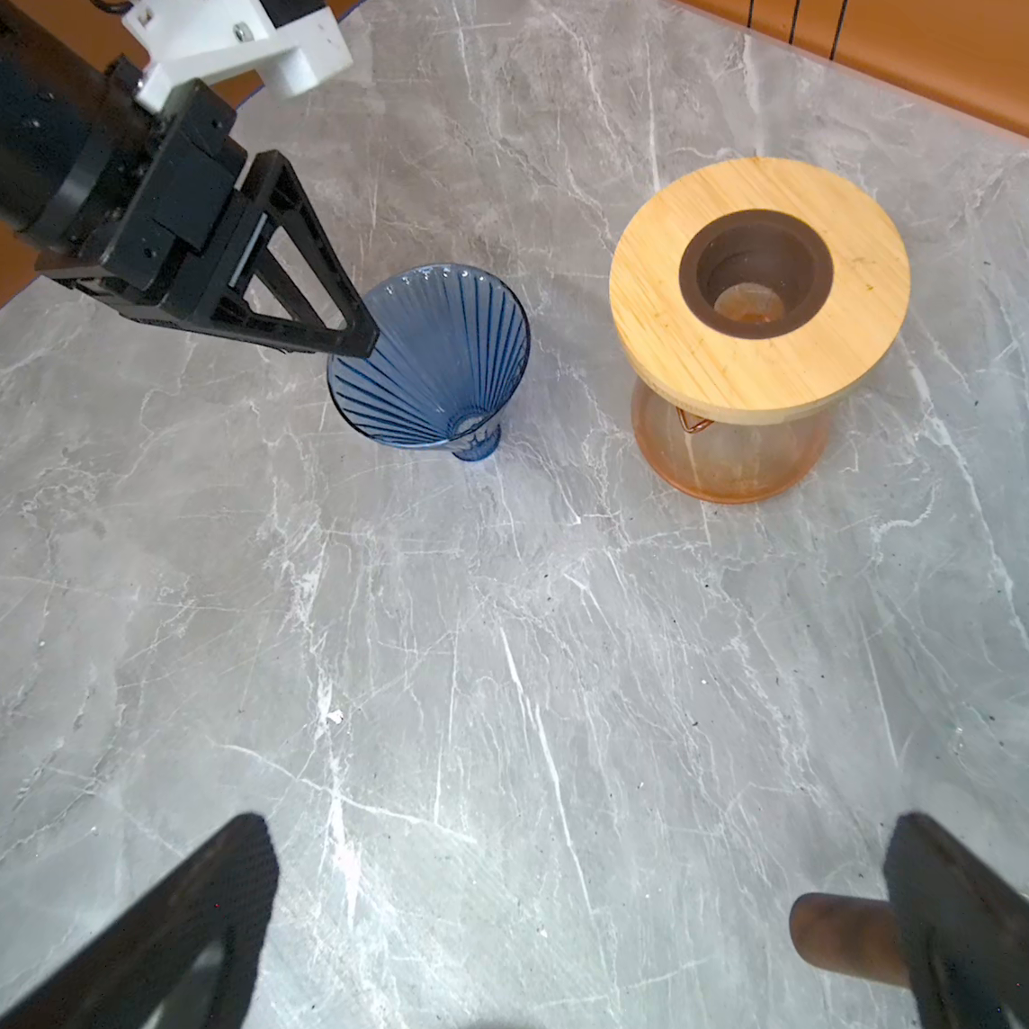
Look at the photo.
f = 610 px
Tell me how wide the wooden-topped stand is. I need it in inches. About 4.4 inches across.
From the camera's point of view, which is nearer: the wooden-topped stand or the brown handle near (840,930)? Closer: the brown handle
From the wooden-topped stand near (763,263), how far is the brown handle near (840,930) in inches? Straight line: 9.4 inches.
